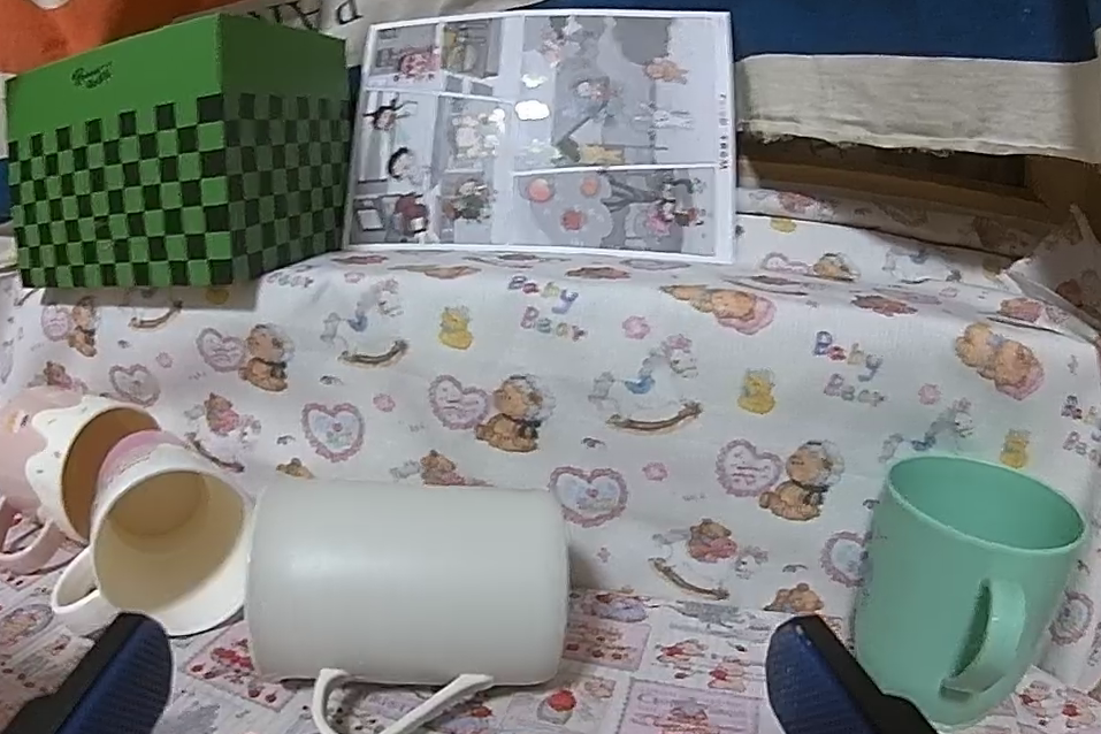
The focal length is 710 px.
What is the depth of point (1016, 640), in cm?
16.4
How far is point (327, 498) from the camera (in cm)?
24.5
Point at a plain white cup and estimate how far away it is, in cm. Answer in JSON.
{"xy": [408, 586], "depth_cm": 23.2}
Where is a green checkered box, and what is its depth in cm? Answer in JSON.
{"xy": [185, 150], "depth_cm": 30.0}
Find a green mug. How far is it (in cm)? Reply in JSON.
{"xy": [971, 544], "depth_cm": 19.0}
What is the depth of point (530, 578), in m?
0.235
